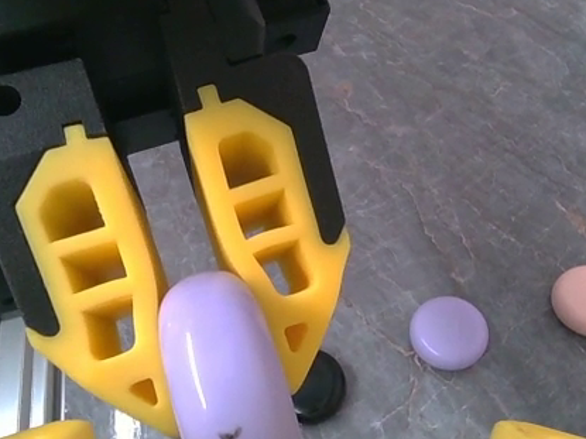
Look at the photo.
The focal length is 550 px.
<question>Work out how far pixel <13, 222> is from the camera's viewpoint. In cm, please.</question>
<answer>~9.9 centimeters.</answer>
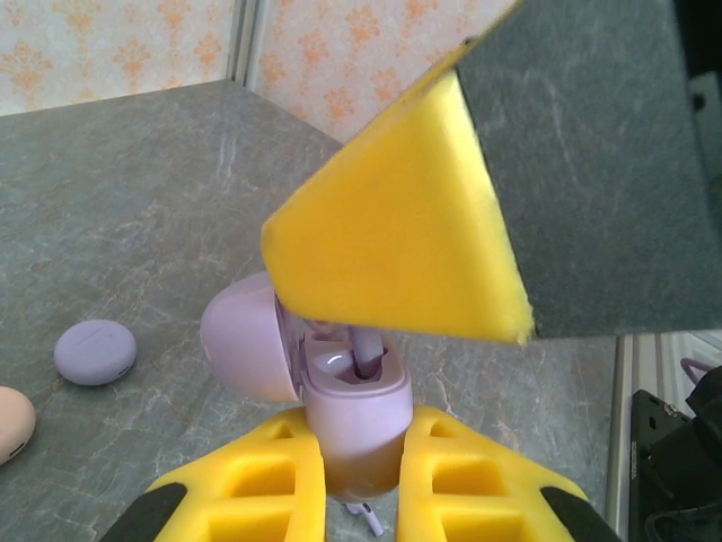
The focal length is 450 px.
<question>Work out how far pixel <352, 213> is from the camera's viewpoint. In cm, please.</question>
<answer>~6.0 centimeters.</answer>
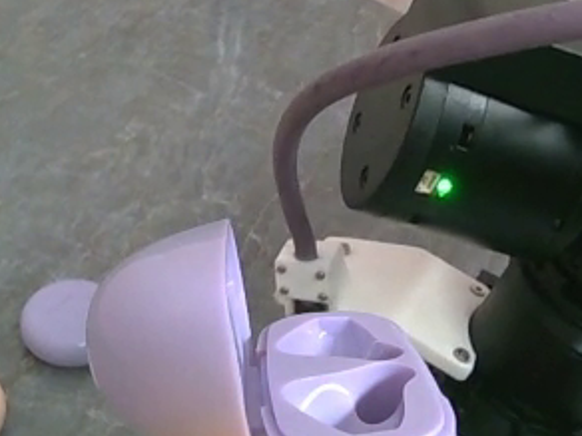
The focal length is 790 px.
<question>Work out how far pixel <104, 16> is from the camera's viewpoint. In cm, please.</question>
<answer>~66.4 centimeters.</answer>
